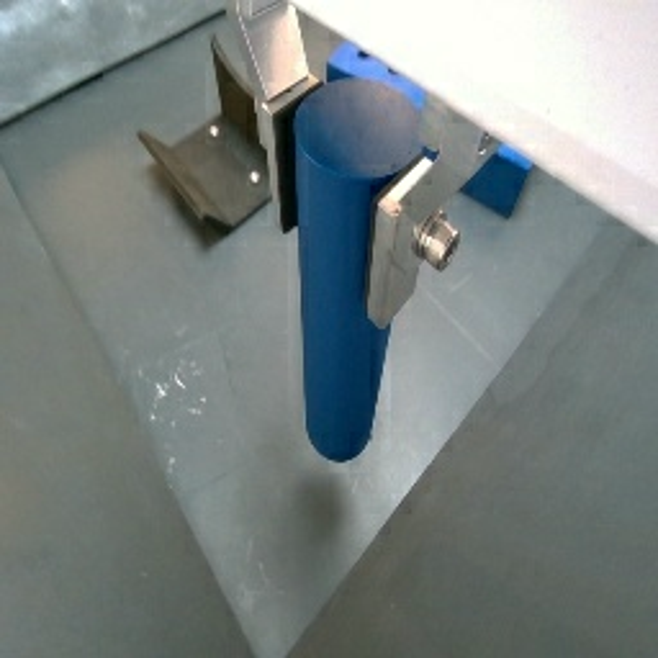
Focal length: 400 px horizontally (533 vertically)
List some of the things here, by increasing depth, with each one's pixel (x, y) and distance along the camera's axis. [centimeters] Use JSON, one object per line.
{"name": "blue plastic block", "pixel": [499, 183], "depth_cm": 39.8}
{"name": "black metal bracket", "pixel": [219, 170], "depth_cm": 42.8}

